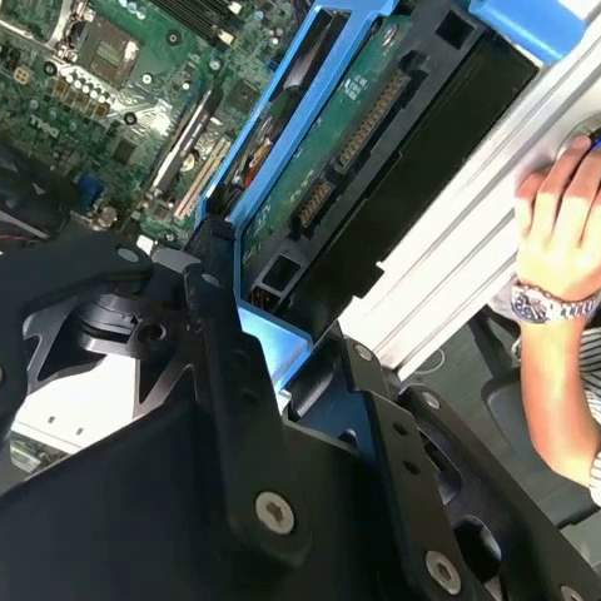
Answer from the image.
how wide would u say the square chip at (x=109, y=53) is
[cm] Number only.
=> 4.1
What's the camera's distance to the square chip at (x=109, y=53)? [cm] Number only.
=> 39.9
